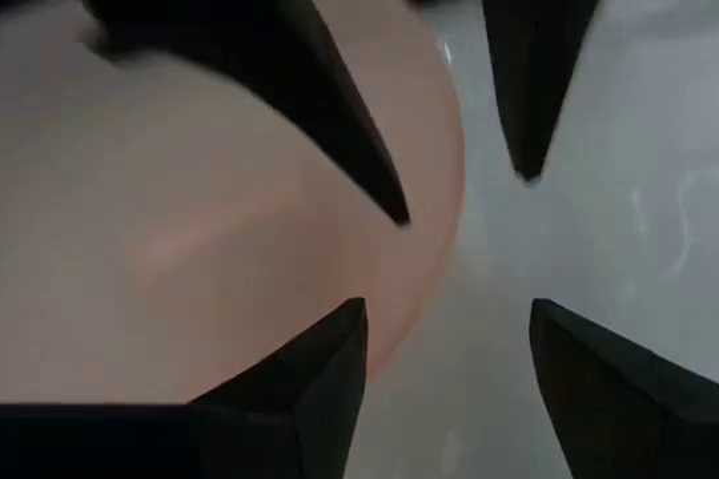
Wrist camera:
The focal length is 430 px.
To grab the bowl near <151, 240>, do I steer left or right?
Left, as far as I can tell.

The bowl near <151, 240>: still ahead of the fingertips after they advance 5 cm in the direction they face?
yep

